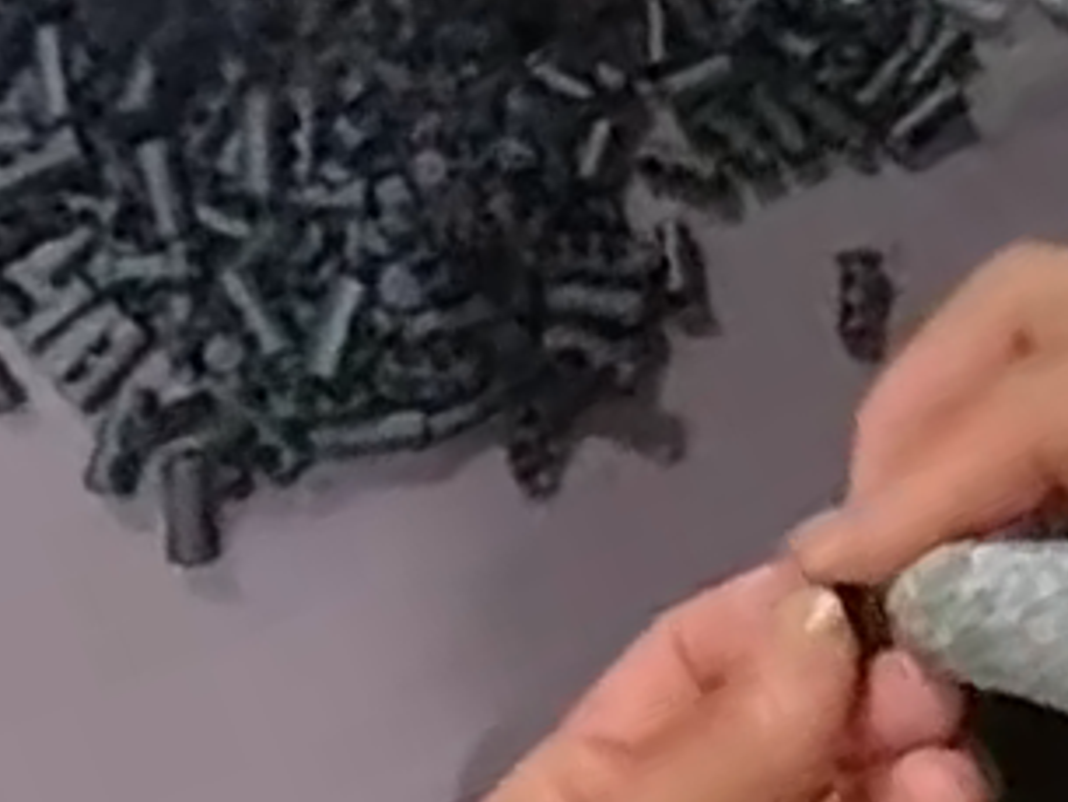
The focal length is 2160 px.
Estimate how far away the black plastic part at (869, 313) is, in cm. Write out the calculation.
Edges: (864, 246), (867, 367)
Physical size ≈ 2.2 cm
Apparent size = √((867 − 864)² + (367 − 246)²) = 121 px
Depth = focal length × physical size ÷ apparent size = 2160 × 2.2 ÷ 121 = 39.3 cm
